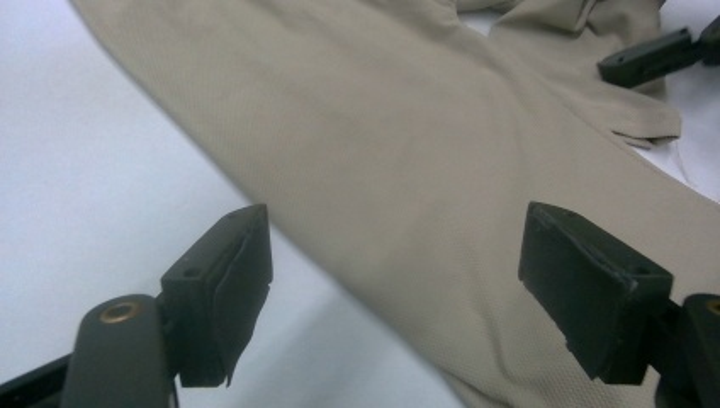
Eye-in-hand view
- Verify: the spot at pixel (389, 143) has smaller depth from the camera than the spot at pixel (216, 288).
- nope
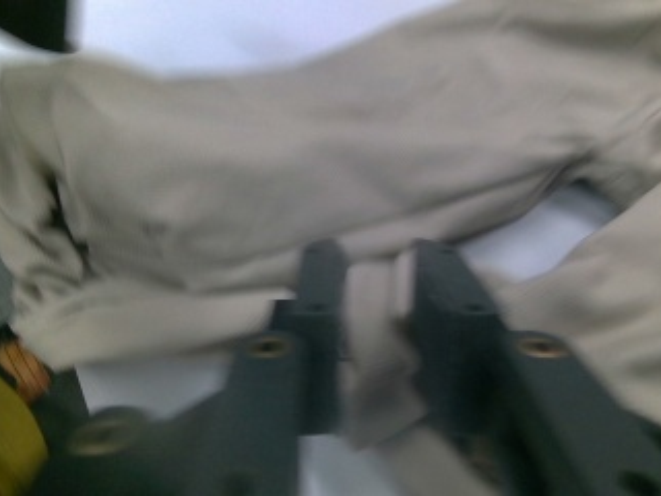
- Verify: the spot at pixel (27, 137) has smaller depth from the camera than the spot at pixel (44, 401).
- yep
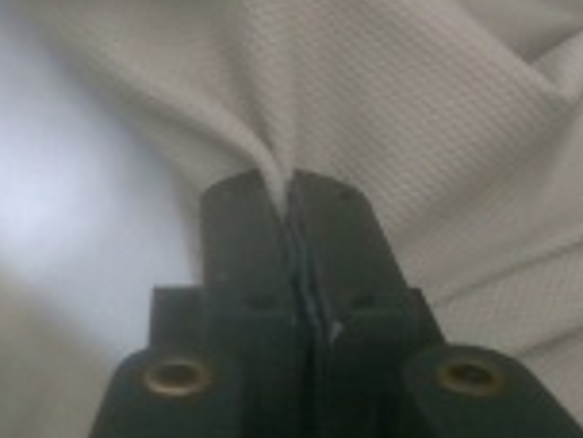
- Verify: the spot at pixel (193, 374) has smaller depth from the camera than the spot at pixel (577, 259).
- yep
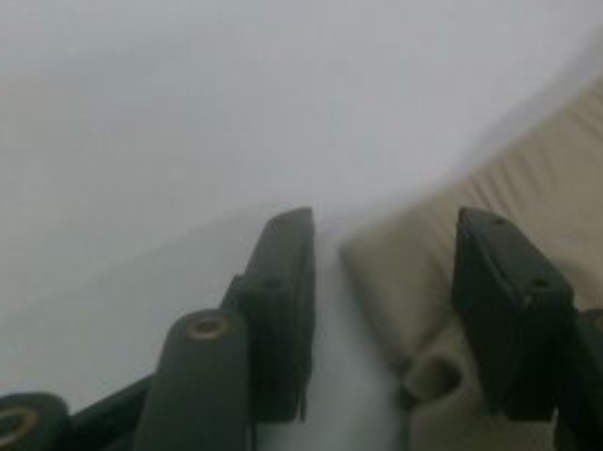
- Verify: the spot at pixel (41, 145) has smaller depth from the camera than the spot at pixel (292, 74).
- yep
